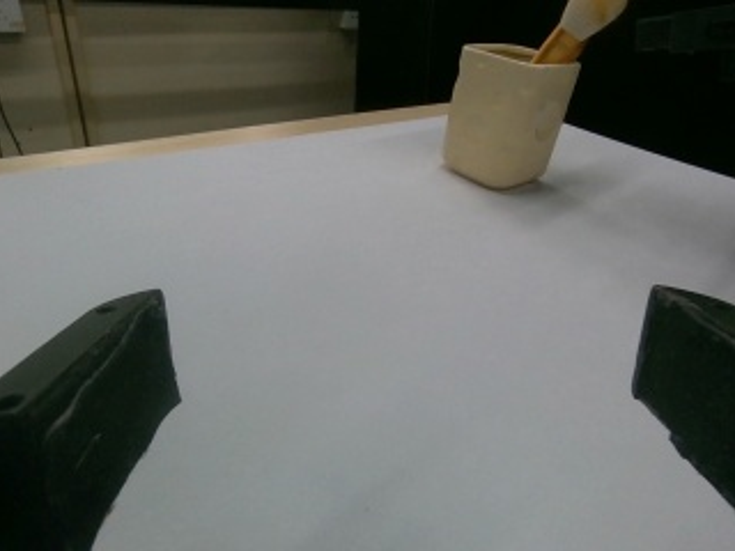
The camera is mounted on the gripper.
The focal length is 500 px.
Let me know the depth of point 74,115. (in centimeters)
132.8 centimeters

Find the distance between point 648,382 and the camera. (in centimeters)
8.9 centimeters

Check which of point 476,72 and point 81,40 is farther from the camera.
point 81,40

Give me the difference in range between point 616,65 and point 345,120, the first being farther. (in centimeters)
35.0 centimeters

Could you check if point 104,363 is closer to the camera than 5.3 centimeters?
nope

